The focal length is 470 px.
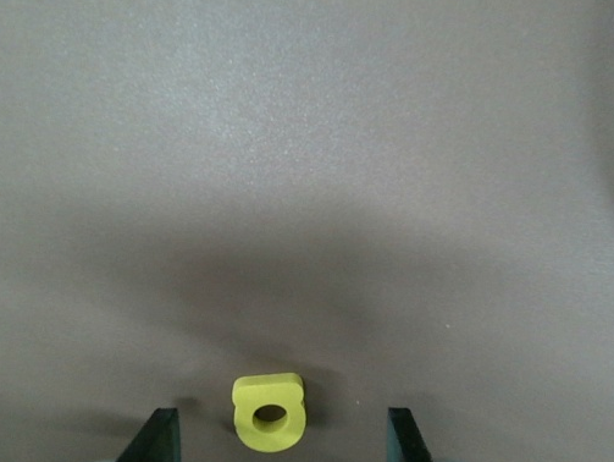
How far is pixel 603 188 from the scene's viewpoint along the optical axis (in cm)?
16.6

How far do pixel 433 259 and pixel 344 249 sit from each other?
0.03 meters

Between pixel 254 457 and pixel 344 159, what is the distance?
0.11m

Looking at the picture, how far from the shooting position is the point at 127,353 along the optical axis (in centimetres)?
16.1

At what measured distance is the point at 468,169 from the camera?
0.532 feet

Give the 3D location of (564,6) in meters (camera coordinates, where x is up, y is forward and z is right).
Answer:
(0.075, 0.158, 0.086)

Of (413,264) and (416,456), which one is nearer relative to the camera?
(416,456)

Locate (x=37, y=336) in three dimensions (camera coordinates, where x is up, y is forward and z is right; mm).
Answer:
(-36, 158, -91)

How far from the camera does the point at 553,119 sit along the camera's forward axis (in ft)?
0.53

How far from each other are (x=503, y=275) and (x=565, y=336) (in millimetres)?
35

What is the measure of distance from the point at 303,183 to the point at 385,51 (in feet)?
0.17

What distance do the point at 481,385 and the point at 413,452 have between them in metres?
0.06

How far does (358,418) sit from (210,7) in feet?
0.48

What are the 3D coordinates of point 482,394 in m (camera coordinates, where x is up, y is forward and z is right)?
(-0.060, 0.172, 0.065)

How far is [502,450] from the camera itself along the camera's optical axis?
0.17 metres

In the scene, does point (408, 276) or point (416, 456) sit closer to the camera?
point (416, 456)

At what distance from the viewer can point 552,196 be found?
0.17 meters

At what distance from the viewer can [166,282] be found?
159 mm

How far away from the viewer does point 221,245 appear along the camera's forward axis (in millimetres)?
159

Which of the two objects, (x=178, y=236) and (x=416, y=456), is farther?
(x=178, y=236)

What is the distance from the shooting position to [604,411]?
0.576 ft
